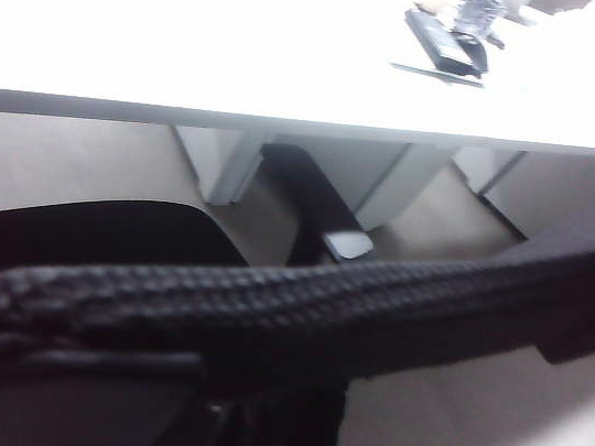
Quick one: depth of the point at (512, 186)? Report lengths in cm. 245.4 cm
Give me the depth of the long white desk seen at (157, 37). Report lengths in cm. 55.6 cm
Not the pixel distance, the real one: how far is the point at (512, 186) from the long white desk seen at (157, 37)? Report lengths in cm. 225.0 cm
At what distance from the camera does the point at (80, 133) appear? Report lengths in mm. 1458 mm
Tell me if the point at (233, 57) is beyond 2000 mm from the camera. No
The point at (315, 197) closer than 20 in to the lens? No
